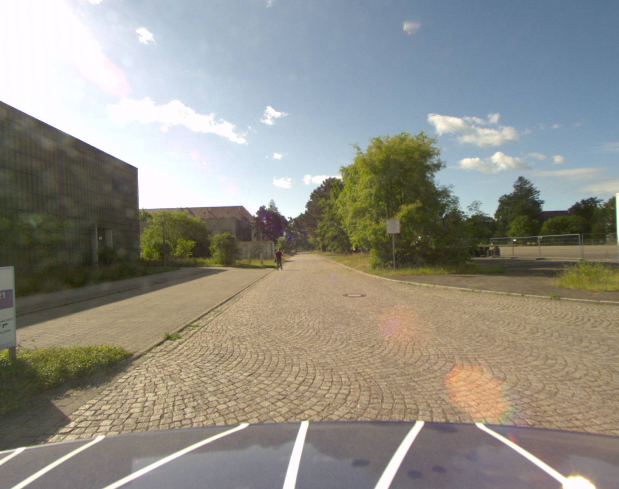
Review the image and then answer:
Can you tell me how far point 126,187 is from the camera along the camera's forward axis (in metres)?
33.0

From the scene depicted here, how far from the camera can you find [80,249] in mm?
25892

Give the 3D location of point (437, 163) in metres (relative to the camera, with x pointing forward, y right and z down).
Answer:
(21.78, 8.13, -5.06)

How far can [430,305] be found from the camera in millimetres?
9689

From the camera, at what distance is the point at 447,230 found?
69.5ft

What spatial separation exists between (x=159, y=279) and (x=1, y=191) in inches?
411

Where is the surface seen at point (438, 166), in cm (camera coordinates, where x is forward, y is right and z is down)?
(2041, 767, -462)

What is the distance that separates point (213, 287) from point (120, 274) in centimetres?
724

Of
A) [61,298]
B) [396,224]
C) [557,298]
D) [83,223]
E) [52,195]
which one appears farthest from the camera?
[83,223]

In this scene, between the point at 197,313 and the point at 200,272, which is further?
the point at 200,272

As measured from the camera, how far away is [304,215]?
6972cm

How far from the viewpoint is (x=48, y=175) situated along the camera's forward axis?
905 inches

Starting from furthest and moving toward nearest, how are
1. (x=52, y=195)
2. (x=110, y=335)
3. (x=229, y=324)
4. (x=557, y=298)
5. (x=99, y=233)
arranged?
(x=99, y=233)
(x=52, y=195)
(x=557, y=298)
(x=229, y=324)
(x=110, y=335)

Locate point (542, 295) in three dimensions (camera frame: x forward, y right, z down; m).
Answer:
(10.51, 7.16, 1.58)

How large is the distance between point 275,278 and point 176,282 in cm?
535

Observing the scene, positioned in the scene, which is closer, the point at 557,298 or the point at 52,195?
the point at 557,298

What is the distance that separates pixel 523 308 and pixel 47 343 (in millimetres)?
10882

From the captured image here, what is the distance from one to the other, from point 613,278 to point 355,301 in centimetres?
947

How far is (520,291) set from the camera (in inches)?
444

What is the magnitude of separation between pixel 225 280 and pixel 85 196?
53.3 feet

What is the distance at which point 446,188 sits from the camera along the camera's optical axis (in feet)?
64.9

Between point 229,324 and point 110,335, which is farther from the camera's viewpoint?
point 229,324

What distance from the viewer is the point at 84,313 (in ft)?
30.7
